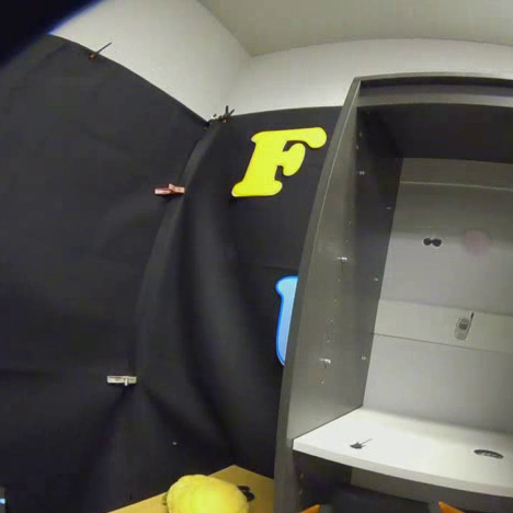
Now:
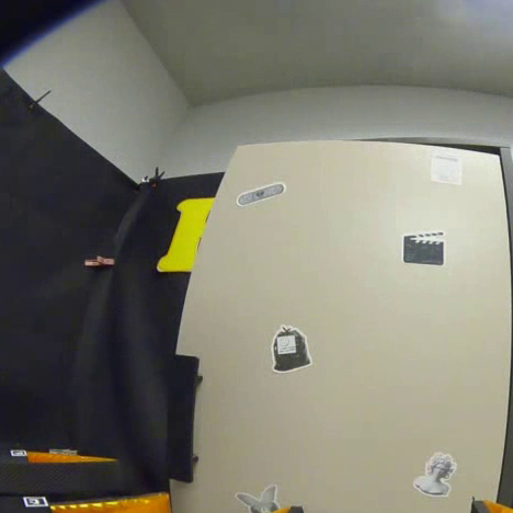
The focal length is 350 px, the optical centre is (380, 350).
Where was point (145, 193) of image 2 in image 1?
[215, 128]
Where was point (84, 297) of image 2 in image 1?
[155, 223]
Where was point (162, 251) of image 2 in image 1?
[237, 178]
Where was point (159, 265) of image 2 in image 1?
[234, 191]
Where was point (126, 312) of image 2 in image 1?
[199, 236]
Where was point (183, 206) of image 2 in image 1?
[258, 138]
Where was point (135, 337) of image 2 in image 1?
[208, 259]
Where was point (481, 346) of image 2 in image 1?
moved
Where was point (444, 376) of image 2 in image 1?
moved
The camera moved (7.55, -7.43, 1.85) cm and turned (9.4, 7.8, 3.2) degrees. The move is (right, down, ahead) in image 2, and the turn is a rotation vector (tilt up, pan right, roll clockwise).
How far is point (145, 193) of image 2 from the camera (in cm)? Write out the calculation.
Match in image 1: (215, 128)
Lens distortion: too large to triangulate
Depth ≈ 87.8 cm
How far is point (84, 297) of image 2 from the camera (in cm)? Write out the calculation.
Match in image 1: (155, 223)
Lens distortion: too large to triangulate
Depth ≈ 72.7 cm
